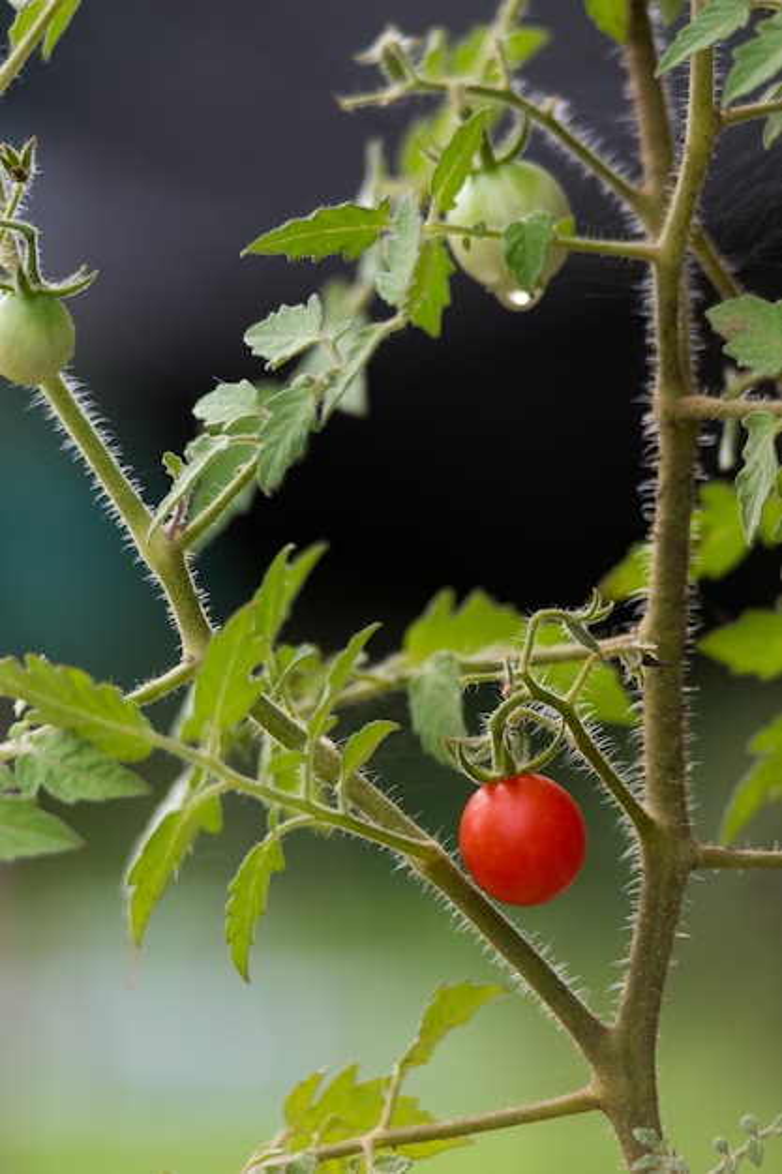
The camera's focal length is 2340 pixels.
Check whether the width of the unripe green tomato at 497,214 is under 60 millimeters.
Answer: yes
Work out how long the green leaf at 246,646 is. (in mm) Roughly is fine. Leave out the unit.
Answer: 37
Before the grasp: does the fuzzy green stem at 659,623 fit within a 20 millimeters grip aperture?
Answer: yes
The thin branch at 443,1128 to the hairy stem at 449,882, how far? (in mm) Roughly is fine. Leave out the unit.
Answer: 46
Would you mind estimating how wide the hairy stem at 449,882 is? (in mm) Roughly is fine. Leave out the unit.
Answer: 6
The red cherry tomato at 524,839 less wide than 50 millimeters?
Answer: yes
